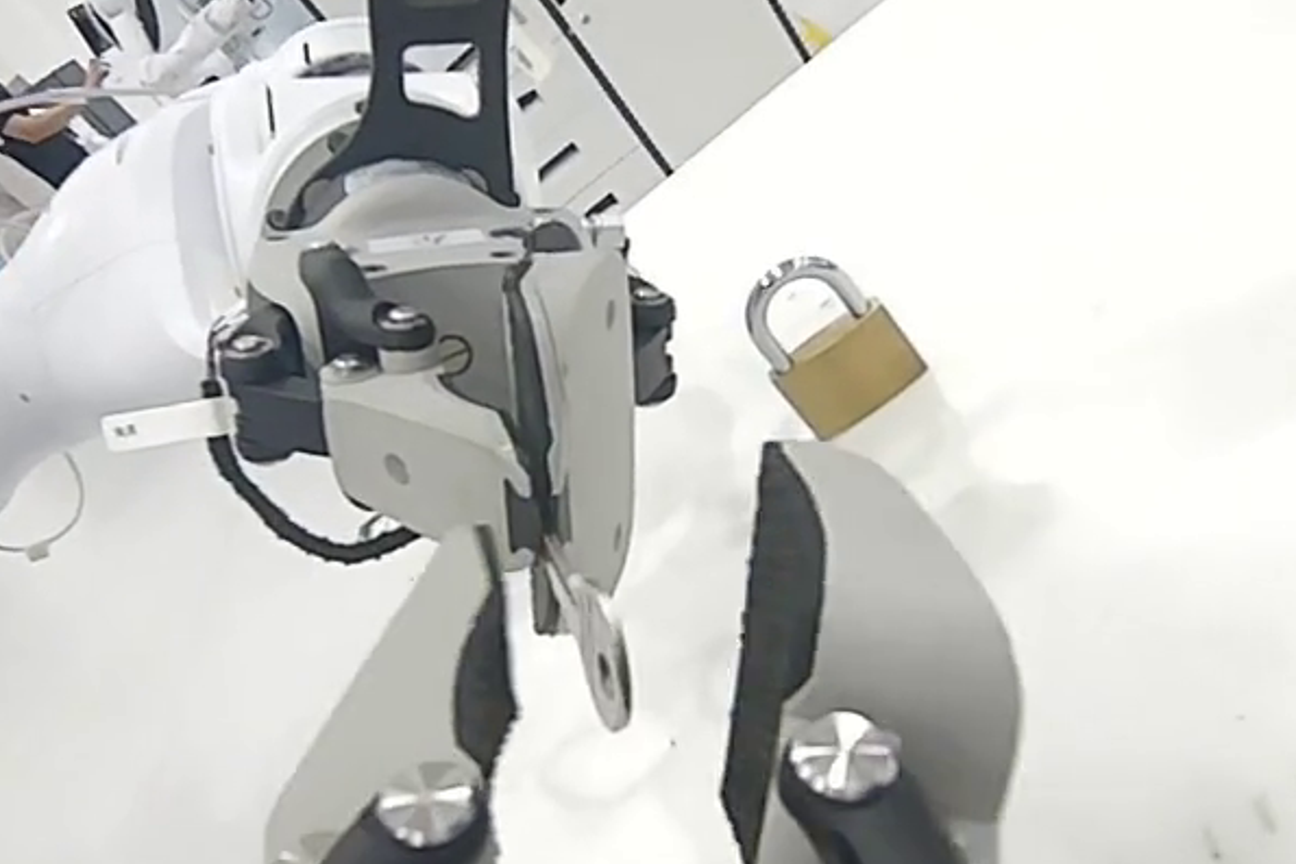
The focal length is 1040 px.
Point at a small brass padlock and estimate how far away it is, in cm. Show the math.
Position in the image: (839, 377)
Opposite edges: (773, 378), (874, 302)
Apparent size = √((874 - 773)² + (378 - 302)²) = 126 px
True size ≈ 4.2 cm
Distance = focal length · true size / apparent size = 1040 · 4.2 / 126 = 34.7 cm
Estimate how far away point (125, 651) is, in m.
2.865
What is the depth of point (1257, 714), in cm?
21.3
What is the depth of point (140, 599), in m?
3.045
